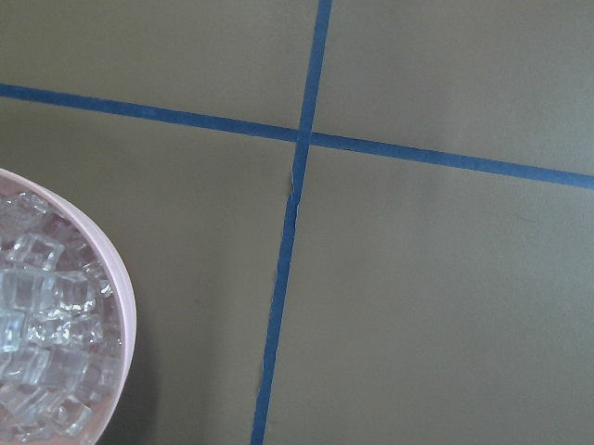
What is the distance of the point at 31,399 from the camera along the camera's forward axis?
0.888 feet

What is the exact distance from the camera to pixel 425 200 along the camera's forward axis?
33.9 centimetres

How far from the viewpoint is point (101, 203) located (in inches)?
12.98

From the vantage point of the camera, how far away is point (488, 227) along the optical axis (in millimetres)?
342

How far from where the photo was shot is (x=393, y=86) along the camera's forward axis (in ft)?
1.101

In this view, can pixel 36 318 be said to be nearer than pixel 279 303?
Yes

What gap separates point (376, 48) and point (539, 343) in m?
0.270

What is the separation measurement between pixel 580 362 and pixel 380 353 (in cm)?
16.5

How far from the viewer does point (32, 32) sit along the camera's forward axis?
0.325 m

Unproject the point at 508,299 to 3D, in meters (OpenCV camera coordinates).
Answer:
(0.168, 0.063, 0.344)

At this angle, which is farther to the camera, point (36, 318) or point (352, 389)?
point (352, 389)

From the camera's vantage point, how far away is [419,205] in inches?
13.35

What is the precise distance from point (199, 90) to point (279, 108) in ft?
0.208

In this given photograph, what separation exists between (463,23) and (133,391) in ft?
1.271

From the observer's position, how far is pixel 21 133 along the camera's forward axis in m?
0.327

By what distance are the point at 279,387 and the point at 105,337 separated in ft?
0.452

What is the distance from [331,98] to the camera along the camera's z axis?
0.334 meters

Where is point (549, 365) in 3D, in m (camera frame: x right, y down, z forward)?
(0.204, 0.118, 0.347)

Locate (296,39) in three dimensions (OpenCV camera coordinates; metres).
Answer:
(-0.001, -0.141, 0.332)

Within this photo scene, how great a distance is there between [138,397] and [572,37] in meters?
0.445
